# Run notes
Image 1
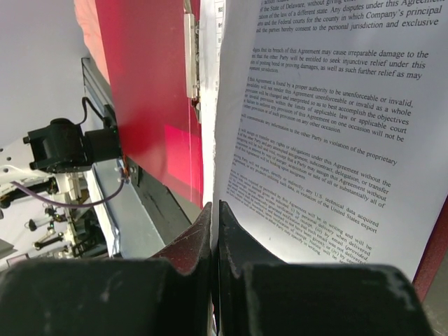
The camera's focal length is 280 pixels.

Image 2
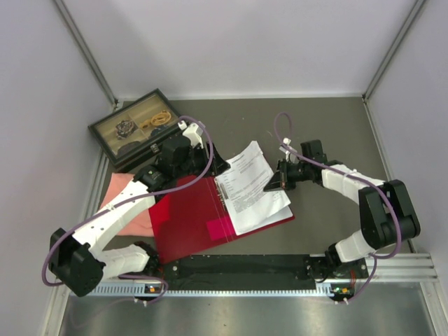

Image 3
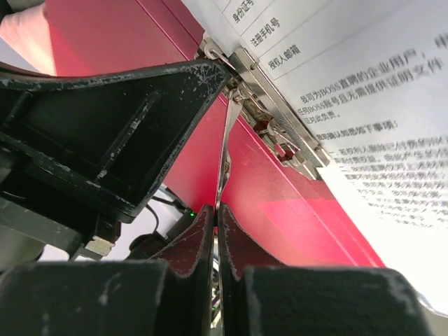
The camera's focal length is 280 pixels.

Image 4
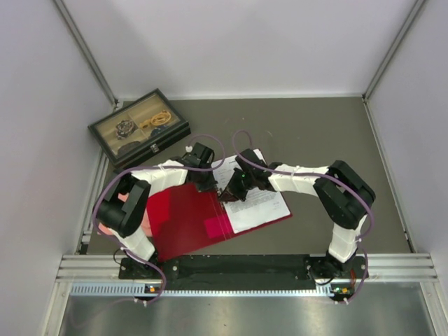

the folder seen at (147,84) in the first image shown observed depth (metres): 0.37
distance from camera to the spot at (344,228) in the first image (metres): 0.18
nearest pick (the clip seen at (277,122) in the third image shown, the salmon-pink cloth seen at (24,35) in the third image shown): clip
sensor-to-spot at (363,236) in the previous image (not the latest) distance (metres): 0.17
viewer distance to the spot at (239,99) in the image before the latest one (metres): 0.14
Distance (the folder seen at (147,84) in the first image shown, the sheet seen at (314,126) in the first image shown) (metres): 0.26
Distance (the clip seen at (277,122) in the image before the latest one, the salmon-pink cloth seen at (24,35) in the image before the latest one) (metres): 0.32
